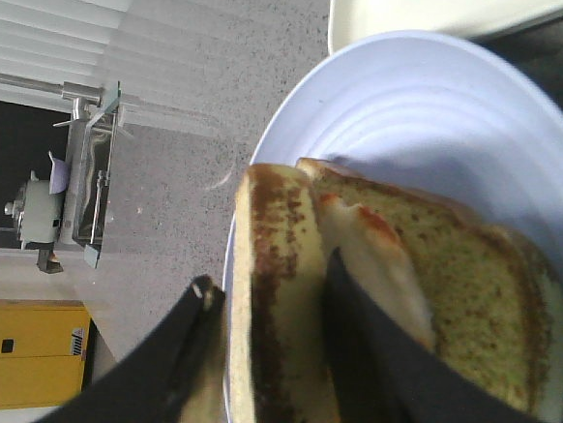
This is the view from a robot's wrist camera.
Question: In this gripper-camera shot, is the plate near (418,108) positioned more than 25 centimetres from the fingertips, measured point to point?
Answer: No

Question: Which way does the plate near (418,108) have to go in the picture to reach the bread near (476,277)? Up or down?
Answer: Down

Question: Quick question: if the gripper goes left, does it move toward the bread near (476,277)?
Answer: No

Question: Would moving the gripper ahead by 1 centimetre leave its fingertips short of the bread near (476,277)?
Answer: Yes

